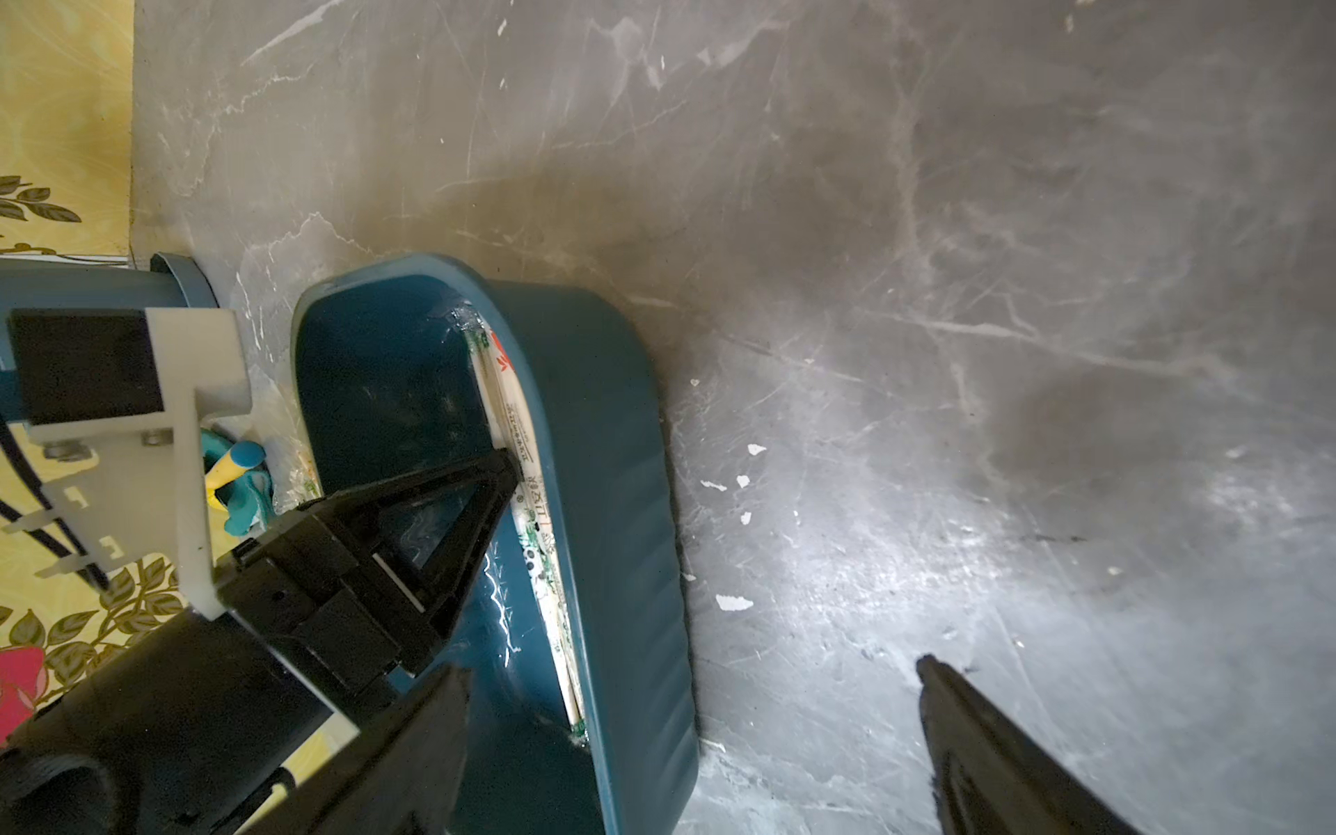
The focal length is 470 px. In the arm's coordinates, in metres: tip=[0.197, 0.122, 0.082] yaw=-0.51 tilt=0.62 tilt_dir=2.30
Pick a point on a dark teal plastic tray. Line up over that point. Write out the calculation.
Dark teal plastic tray: pixel (387, 390)
Spot straight below the gripper: (809, 524)
Error right in the picture ≈ -0.192 m
Error up in the picture ≈ 0.026 m
Picture right, in the arm's axes = (cos(yaw), sin(yaw)) = (cos(-0.51), sin(-0.51)) = (0.873, -0.488)
Picture up, in the arm's axes = (-sin(yaw), cos(yaw)) = (0.488, 0.873)
Move = error right · picture right + error up · picture up = -0.192 · (0.873, -0.488) + 0.026 · (0.488, 0.873) = (-0.155, 0.116) m
Target = tip + move = (0.197, 0.122) + (-0.155, 0.116) = (0.042, 0.238) m
Distance to move = √((-0.155)² + 0.116²) = 0.194 m
Lined up before the move (within 0.02 m)? 0.194 ≥ 0.02, so no
